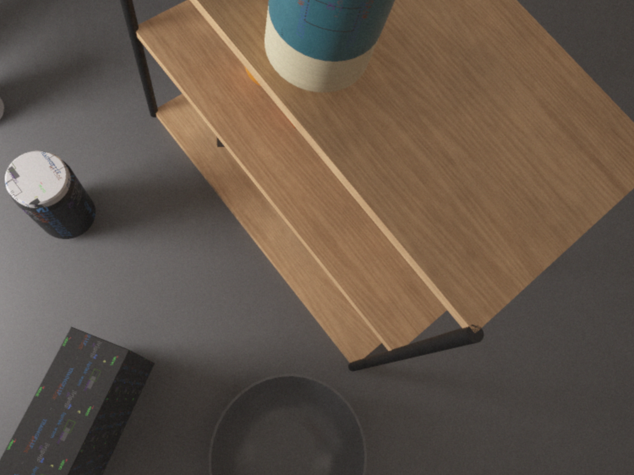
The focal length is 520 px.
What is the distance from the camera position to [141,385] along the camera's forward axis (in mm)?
659

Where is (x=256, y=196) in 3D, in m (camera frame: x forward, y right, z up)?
(0.775, -0.091, 0.062)

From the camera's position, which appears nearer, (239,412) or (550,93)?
(550,93)

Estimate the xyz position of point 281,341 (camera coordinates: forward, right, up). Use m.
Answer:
(0.728, -0.050, -0.147)

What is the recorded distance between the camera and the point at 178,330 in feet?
2.326

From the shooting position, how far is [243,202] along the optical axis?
0.769m

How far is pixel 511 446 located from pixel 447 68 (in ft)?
1.828

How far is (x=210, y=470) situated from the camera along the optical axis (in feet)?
2.006

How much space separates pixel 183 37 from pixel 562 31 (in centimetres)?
74.5

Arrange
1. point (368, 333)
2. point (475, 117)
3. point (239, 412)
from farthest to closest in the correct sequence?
point (368, 333), point (239, 412), point (475, 117)

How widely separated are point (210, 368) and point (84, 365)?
22.5cm

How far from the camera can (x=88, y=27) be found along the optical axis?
826mm

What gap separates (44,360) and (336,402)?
0.387 meters

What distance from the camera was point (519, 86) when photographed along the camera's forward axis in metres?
0.449

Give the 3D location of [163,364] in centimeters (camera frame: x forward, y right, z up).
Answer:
(69.2, -20.7, -17.2)

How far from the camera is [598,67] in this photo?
979mm

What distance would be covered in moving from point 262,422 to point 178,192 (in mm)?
351

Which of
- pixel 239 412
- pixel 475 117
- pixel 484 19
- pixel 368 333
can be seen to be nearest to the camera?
pixel 475 117

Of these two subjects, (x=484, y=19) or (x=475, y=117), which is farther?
(x=484, y=19)

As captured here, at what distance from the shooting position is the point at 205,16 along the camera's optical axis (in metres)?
0.426

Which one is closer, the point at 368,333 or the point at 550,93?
the point at 550,93

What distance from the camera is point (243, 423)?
0.672 metres

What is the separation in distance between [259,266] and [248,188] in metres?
0.121
